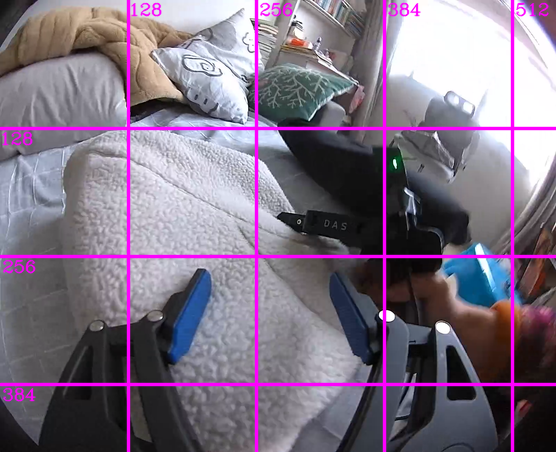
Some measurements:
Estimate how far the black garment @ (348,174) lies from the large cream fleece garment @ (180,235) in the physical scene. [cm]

26.5 centimeters

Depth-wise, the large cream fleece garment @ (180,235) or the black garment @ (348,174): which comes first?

The large cream fleece garment

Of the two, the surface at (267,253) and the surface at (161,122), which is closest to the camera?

The surface at (267,253)

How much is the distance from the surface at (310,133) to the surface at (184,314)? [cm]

36.8 centimeters

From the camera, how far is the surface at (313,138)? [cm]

35.7 centimeters

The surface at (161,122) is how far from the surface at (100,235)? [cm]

52.8 centimeters

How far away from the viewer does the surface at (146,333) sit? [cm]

6.1 centimeters

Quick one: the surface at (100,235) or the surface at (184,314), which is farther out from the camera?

The surface at (100,235)

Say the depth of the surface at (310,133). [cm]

36.7 centimeters

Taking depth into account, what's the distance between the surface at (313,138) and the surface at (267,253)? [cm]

27.6 centimeters

